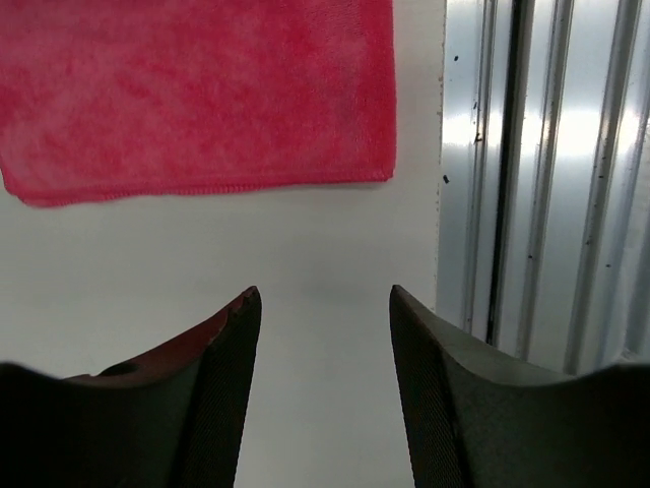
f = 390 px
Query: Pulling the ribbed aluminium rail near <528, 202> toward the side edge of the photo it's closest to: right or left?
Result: right
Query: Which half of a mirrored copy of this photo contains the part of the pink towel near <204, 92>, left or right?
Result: right
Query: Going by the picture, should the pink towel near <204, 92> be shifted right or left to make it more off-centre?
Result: left
